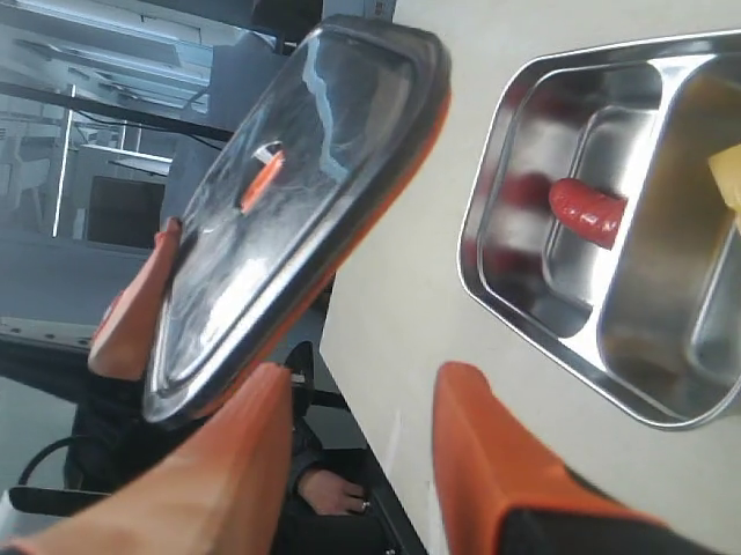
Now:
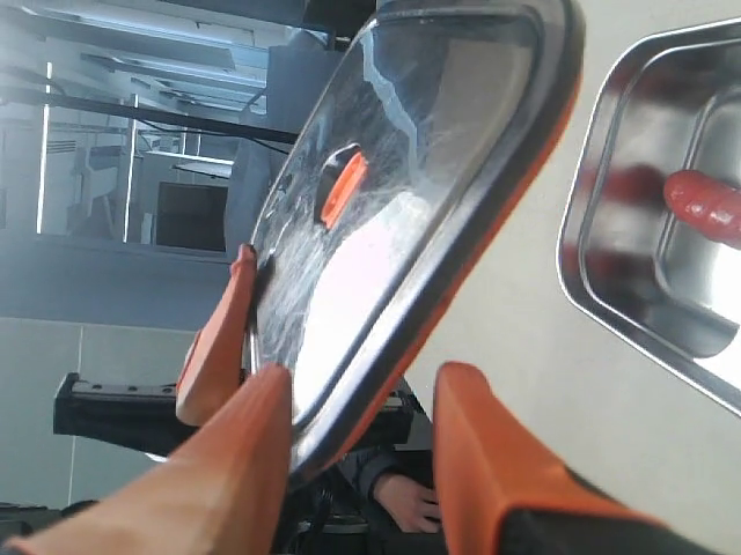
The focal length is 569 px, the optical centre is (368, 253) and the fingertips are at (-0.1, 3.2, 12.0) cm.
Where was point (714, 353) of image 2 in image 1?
[574, 334]
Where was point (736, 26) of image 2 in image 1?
[606, 52]
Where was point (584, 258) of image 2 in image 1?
[481, 254]
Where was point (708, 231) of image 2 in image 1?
[580, 231]
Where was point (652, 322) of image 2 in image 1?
[536, 311]
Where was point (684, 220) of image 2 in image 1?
[563, 221]
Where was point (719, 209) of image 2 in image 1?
[588, 212]
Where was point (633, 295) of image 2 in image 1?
[523, 288]
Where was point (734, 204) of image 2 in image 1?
[601, 208]
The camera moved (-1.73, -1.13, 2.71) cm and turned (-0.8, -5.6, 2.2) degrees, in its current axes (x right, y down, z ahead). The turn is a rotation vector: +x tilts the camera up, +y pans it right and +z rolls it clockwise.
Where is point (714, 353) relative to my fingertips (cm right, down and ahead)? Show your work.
In image 1: (574, 334)
Lens distortion: small
With the camera's turn undone = (574, 334) rotated by (0.8, 5.6, -2.2) degrees = (642, 320)
Disparity in x = 642 - 714 = -72 px
Pixels from centre = 642 - 368 = 274 px
Depth = (focal length * move right - pixels from centre * move ahead) / disparity = (569 * (-1.73) - 274 * 2.71) / (-72) = (-984.37 - 742.54) / (-72) = -1726.91 / (-72) = 24.0 cm
Right of the camera ~ 14.4 cm
Down from the camera ~ 4.2 cm
Offset = (right, down, depth) - fingertips = (14.4, 4.2, 24.0) - (-0.1, 3.2, 12.0) = (14.5, 1.0, 12.0) cm
Would the fingertips close on that exact spot? no
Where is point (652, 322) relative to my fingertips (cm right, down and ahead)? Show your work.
In image 1: (536, 311)
Lens distortion: small
With the camera's turn undone = (536, 311) rotated by (0.8, 5.6, -2.2) degrees = (600, 297)
Disparity in x = 600 - 652 = -52 px
Pixels from centre = 600 - 368 = 232 px
Depth = (focal length * move right - pixels from centre * move ahead) / disparity = (569 * (-1.73) - 232 * 2.71) / (-52) = (-984.37 - 628.72) / (-52) = -1613.09 / (-52) = 31.0 cm
Right of the camera ~ 15.3 cm
Down from the camera ~ 3.7 cm
Offset = (right, down, depth) - fingertips = (15.3, 3.7, 31.0) - (-0.1, 3.2, 12.0) = (15.4, 0.5, 19.0) cm
Would the fingertips close on that exact spot? no
